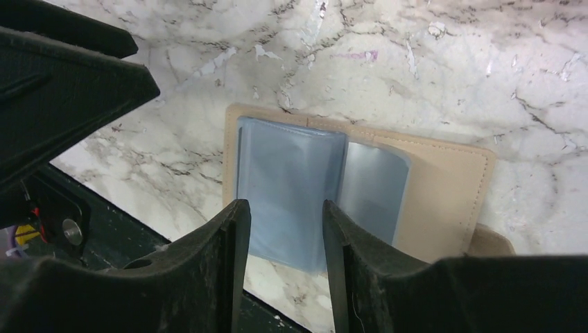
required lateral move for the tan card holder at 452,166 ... Right
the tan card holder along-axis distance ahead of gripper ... 0.8 inches
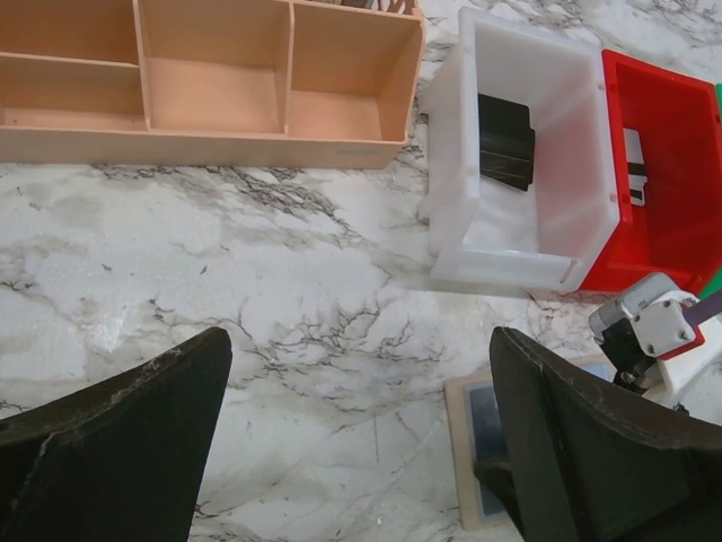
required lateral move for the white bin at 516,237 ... Right
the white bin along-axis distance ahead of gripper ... 7.8 inches
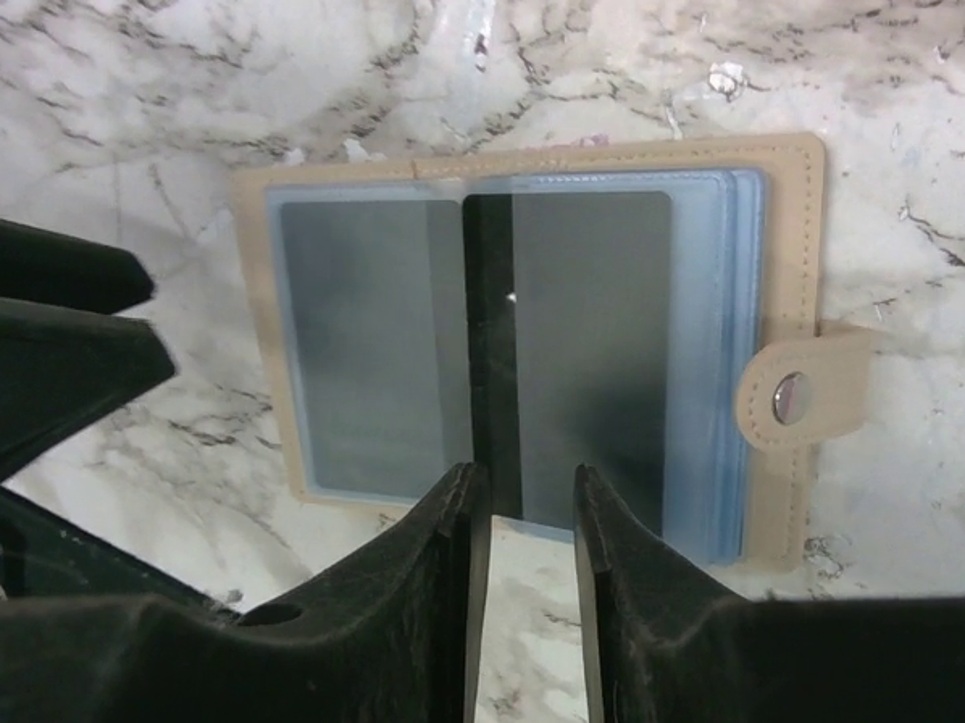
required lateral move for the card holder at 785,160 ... Right
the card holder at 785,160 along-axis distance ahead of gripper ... 2.1 inches
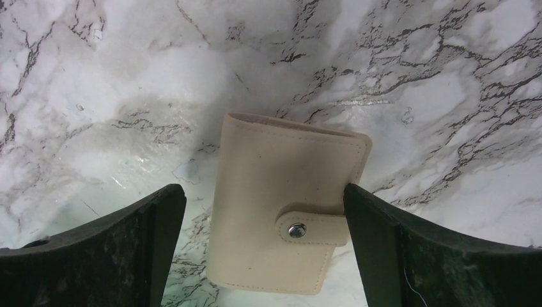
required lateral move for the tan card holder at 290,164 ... Right
